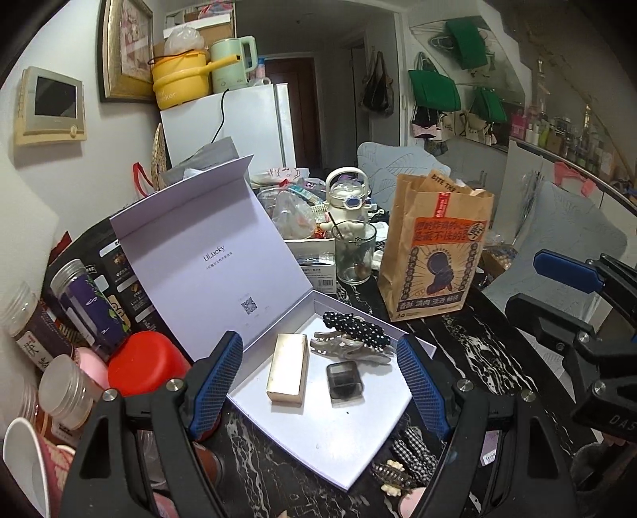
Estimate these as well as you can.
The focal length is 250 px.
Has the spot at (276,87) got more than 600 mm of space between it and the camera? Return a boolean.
True
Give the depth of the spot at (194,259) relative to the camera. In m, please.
0.301 m
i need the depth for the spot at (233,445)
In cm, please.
25.5 cm
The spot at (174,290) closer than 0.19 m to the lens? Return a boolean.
False
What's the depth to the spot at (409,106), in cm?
150.2 cm
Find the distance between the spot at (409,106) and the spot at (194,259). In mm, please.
1956 mm
